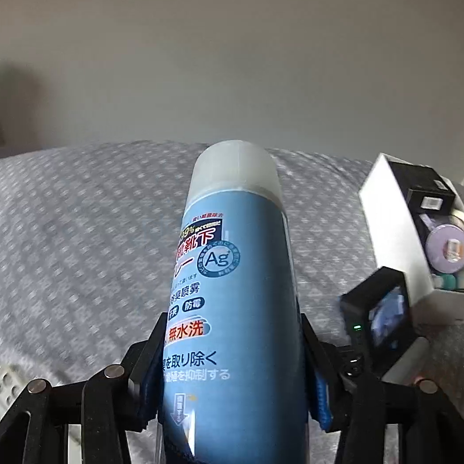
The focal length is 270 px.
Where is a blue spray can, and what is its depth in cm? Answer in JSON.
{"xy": [232, 418], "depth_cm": 6.4}
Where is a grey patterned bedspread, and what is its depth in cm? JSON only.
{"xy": [46, 271], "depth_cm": 33.6}
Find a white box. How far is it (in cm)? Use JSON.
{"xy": [392, 229], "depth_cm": 39.2}
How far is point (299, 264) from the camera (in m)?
0.40
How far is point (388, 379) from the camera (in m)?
0.18
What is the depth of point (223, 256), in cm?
9.3
